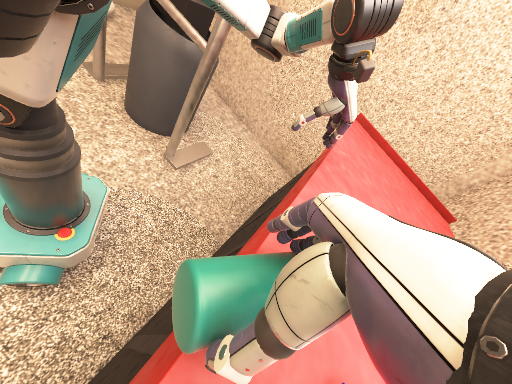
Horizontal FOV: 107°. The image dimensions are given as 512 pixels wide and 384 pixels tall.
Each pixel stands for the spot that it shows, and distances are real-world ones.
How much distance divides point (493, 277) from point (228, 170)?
152.8 cm

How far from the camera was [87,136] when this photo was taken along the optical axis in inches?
40.94

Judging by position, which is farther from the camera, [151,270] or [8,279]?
[151,270]

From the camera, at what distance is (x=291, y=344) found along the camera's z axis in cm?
8.0

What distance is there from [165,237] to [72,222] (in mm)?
413

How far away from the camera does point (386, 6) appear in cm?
25.6

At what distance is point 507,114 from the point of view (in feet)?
3.67

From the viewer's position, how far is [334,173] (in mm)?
500

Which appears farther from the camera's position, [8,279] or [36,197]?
[8,279]

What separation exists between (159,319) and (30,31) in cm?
76.1

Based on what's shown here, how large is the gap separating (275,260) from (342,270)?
4.31 inches

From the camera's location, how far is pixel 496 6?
3.230ft

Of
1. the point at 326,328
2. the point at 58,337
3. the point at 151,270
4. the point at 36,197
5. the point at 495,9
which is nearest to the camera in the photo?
the point at 326,328

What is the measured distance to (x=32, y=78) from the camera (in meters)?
0.23

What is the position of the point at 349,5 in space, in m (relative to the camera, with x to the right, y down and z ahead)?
(0.127, -0.253, 0.259)

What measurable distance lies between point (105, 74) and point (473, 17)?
2.21 m

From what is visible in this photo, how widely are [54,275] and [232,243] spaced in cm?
62.0

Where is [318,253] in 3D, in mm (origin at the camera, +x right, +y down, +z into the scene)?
(26, 25, 79)

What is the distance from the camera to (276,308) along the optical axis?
8.2 cm

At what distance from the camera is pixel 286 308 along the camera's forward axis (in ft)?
0.26

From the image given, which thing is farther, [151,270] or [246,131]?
[246,131]

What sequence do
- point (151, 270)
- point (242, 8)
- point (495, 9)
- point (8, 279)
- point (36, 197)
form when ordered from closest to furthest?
point (242, 8), point (36, 197), point (8, 279), point (151, 270), point (495, 9)

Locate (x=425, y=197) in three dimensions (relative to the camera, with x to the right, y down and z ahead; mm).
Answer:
(956, 31, 1077)
